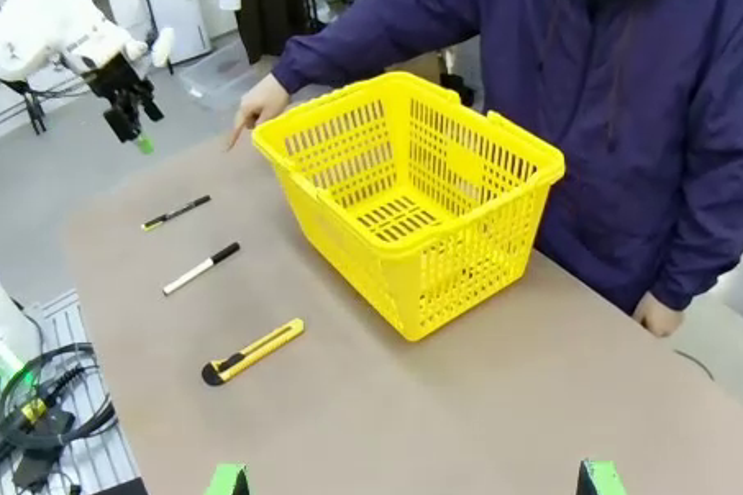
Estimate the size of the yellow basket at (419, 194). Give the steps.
Physical size ≈ 31.2 cm
Edges: (316, 247), (517, 126)
Size in the image = √((517 − 316)² + (247 − 126)²) = 235 px
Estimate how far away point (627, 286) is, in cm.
79.9
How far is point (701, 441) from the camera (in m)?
0.583
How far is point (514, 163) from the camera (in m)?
0.716
